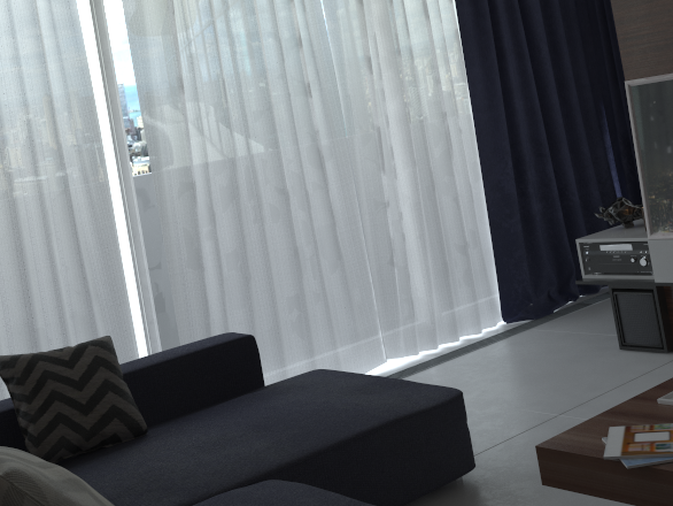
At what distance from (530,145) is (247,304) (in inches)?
84.0

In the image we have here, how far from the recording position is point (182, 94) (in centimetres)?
438

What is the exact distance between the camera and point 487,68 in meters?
5.64

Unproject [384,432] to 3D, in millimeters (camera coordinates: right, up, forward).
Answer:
(144, -544, 3251)

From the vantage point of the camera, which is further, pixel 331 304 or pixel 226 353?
pixel 331 304

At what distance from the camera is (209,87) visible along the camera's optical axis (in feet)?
14.9

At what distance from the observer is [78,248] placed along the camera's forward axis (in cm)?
415

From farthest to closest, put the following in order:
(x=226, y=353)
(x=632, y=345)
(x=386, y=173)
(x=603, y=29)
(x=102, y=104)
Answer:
(x=603, y=29) → (x=386, y=173) → (x=632, y=345) → (x=102, y=104) → (x=226, y=353)

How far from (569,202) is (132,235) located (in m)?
2.77

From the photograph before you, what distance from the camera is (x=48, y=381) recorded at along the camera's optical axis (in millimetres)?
3352

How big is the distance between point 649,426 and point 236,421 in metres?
1.35

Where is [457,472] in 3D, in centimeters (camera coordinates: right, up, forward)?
(39, -70, 345)

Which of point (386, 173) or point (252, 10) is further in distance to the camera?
point (386, 173)

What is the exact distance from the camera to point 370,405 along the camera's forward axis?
11.2ft

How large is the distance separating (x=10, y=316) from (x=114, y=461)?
1.13 m

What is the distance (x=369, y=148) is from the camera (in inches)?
202

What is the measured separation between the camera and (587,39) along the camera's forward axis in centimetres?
624

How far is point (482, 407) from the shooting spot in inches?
169

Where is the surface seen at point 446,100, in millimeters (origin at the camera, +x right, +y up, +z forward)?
(600, 828, 5508)

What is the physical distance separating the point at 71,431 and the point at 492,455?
145cm

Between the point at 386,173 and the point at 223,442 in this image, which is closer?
the point at 223,442

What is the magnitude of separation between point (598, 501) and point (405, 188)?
7.87ft

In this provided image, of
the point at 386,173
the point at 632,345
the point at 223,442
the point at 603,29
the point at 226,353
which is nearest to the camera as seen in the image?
the point at 223,442
